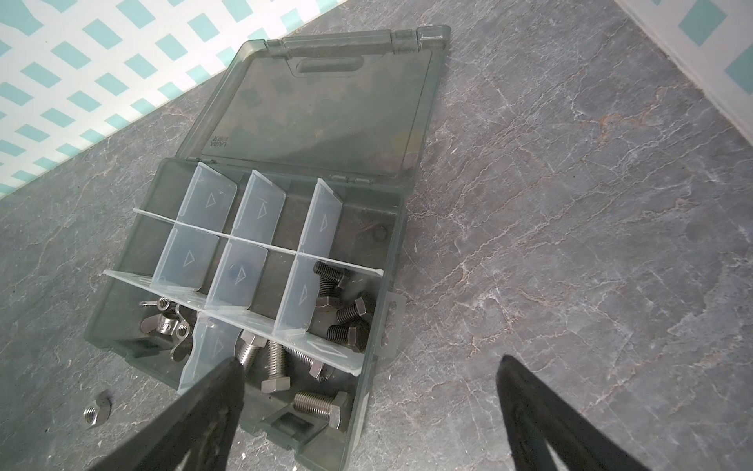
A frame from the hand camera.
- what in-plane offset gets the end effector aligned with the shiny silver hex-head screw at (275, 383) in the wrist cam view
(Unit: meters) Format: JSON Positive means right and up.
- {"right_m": -0.078, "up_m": -0.125}
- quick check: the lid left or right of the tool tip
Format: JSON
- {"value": "left"}
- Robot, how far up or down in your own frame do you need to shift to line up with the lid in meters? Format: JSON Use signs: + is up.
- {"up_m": 0.064}
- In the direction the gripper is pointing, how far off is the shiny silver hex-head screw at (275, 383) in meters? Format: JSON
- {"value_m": 0.082}
